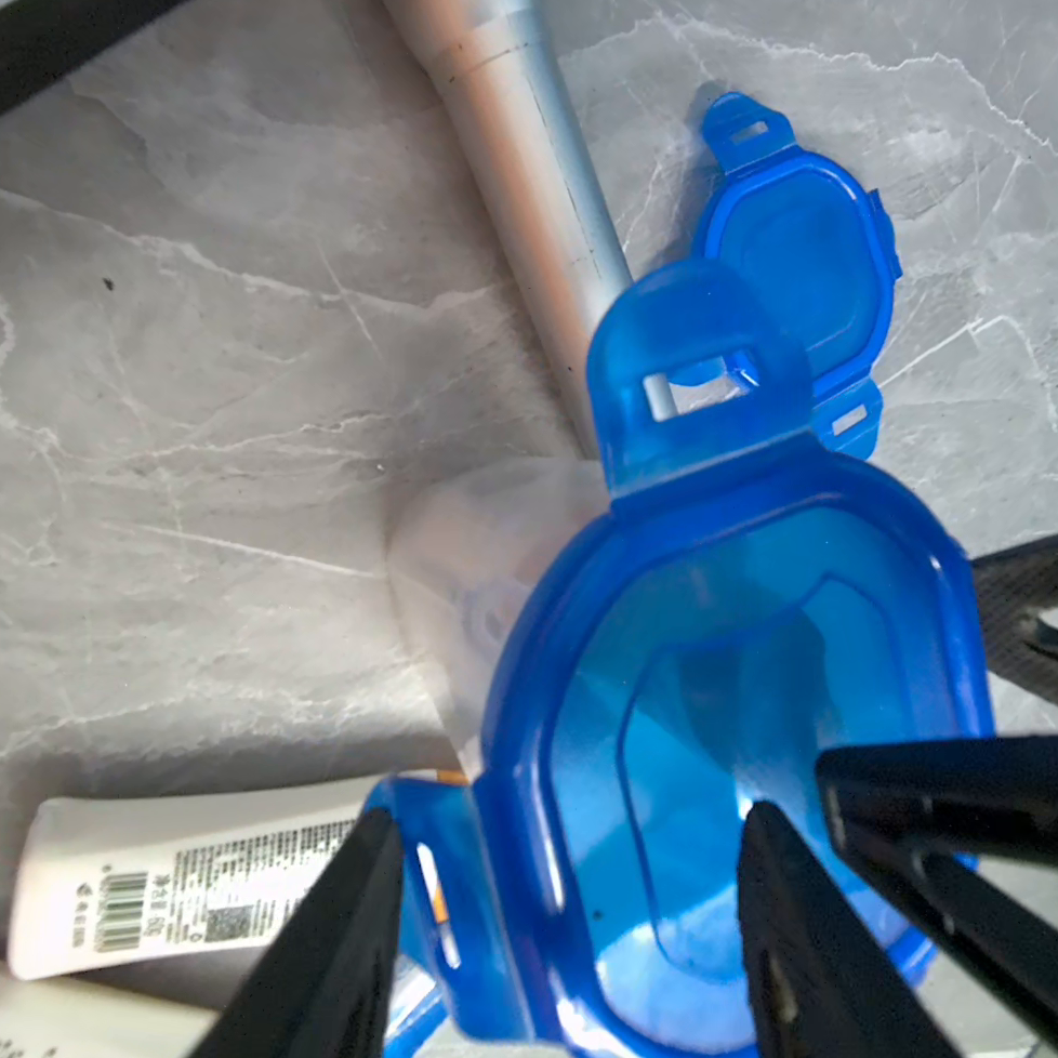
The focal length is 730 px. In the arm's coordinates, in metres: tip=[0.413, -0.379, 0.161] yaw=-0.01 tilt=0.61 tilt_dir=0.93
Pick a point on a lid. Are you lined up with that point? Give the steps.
Lid: at (789, 224)
Spot straight below the gripper: (575, 844)
Error right in the picture ≈ 0.135 m
Error up in the picture ≈ 0.123 m
Picture right, in the arm's axes = (cos(yaw), sin(yaw)) = (cos(-0.01), sin(-0.01)) = (1.000, -0.010)
Picture up, in the arm's axes = (-sin(yaw), cos(yaw)) = (0.010, 1.000)
Move = error right · picture right + error up · picture up = 0.135 · (1.000, -0.010) + 0.123 · (0.010, 1.000) = (0.136, 0.122) m
Goal = tip + move = (0.413, -0.379) + (0.136, 0.122) = (0.549, -0.257) m
Distance to move = √(0.136² + 0.122²) = 0.183 m
Lined up (within 0.02 m)? 0.183 ≥ 0.02, so no
